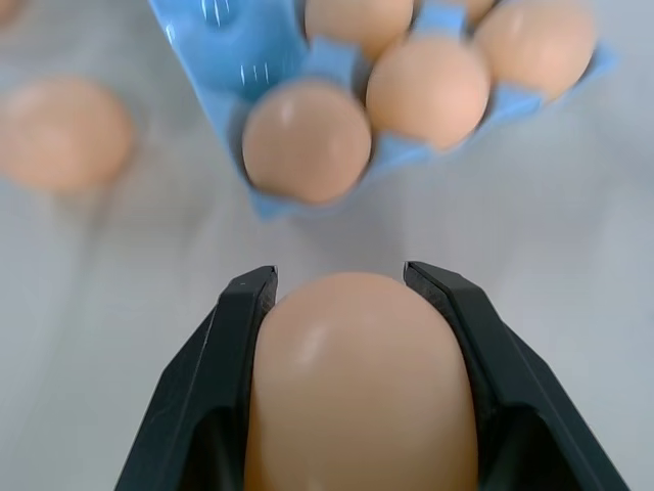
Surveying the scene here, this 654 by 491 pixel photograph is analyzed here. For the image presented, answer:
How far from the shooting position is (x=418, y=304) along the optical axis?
0.07m

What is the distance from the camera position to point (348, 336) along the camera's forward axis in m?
0.06

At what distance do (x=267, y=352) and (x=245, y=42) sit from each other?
0.441ft

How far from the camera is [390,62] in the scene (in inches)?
4.94

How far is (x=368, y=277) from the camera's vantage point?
0.07m

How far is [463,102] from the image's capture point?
0.12m

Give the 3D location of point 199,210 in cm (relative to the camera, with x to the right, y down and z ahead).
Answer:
(-4.6, -1.3, 15.3)

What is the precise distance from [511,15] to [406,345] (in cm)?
12.2

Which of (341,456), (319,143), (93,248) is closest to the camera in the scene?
(341,456)

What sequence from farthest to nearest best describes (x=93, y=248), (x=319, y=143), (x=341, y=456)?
(x=93, y=248)
(x=319, y=143)
(x=341, y=456)

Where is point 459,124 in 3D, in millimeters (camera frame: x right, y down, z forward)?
(43, -37, 124)

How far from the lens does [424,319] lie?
6.8 centimetres

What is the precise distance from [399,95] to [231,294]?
0.273ft

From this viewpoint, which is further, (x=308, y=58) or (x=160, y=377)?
(x=308, y=58)

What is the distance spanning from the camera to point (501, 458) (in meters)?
0.06

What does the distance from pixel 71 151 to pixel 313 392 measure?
12.3cm

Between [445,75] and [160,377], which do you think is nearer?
[160,377]

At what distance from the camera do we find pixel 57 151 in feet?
0.43

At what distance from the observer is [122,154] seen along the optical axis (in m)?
0.15

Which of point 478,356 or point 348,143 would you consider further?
point 348,143

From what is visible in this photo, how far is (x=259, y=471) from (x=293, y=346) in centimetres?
1.8

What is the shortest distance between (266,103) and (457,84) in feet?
0.19

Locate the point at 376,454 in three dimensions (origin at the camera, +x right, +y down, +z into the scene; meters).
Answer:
(0.008, 0.030, 0.057)
